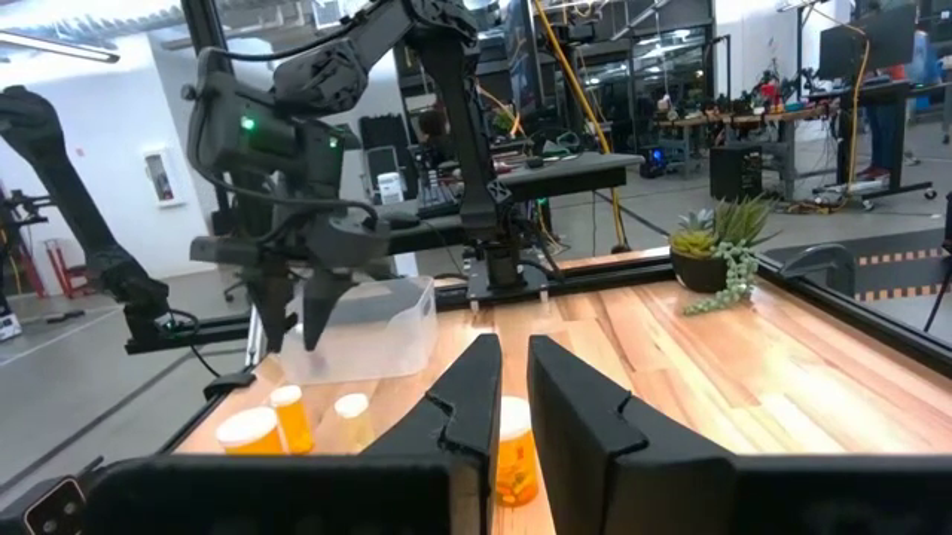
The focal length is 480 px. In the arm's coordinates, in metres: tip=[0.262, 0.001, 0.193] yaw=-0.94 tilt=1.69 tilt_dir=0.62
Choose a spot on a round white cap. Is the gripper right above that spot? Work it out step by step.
Round white cap: at (286, 396)
Going straight down, the gripper lands: below the image
Gap right in the image: about -0.208 m
Gap up in the image: about 0.298 m
Image right, in the arm's axes = (cos(yaw), sin(yaw)) = (cos(-0.94), sin(-0.94)) = (0.590, -0.808)
Image up, in the arm's axes = (-sin(yaw), cos(yaw)) = (0.808, 0.590)
Move = gap right * image right + gap up * image up = -0.208 * (0.590, -0.808) + 0.298 * (0.808, 0.590) = (0.118, 0.344) m
Target = tip + move = (0.262, 0.001) + (0.118, 0.344) = (0.380, 0.345) m
Distance to move = sqrt(0.118^2 + 0.344^2) = 0.364 m
Lined up (within 0.02 m)? 0.364 >= 0.02, so no
